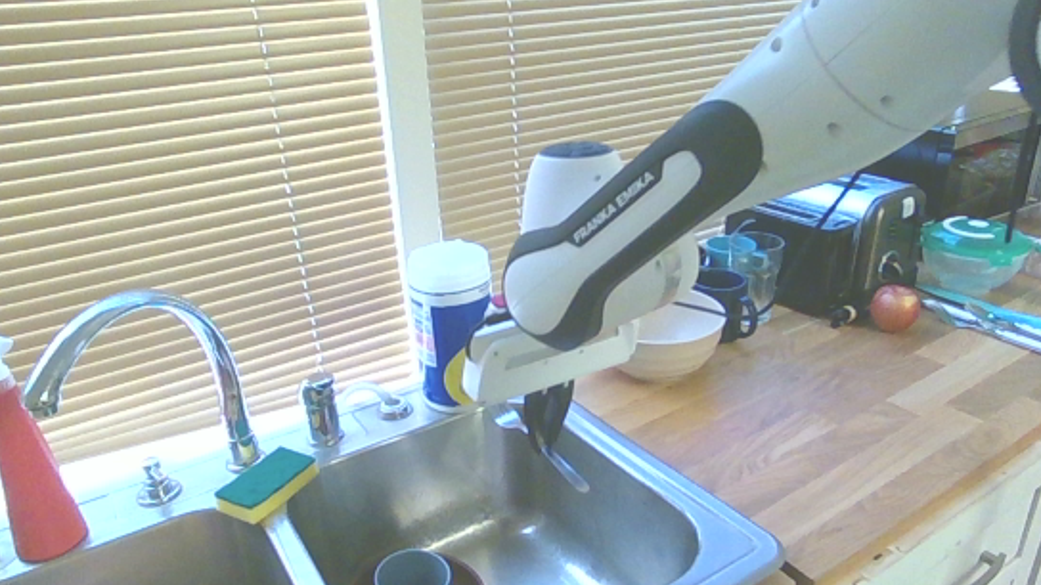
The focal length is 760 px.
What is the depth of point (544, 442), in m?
0.84
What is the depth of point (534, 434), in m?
0.85
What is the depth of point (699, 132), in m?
0.47
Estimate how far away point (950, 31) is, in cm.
38.7
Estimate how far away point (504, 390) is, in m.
0.76
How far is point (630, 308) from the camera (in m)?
0.61
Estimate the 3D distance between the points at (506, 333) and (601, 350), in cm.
12.6
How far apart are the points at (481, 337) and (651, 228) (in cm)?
26.7
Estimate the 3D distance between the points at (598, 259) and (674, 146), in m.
0.10
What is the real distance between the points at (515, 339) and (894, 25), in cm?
42.8
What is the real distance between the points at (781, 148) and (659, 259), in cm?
17.5
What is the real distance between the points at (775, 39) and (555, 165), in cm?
23.9
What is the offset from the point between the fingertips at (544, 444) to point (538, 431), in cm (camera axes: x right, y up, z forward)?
-0.8, 2.0, -2.4
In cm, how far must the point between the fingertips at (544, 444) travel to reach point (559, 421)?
4.0
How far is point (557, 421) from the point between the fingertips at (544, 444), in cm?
4.1
